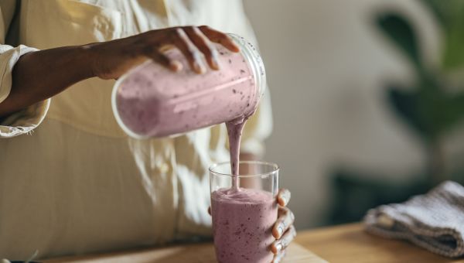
Measure the straight-line distance from the plant leaf @ (400,35) to the glass rim @ (245,175).
(A) 1.87 meters
(B) 1.07 meters
=> (B)
What's the real length of the glass rim @ (245,175), longest dimension?
(A) 0.04 meters
(B) 0.02 meters
(C) 0.08 meters
(D) 0.01 meters
=> (C)
Range to the plant leaf @ (400,35)?
(A) 1.17 meters
(B) 1.88 meters
=> (B)
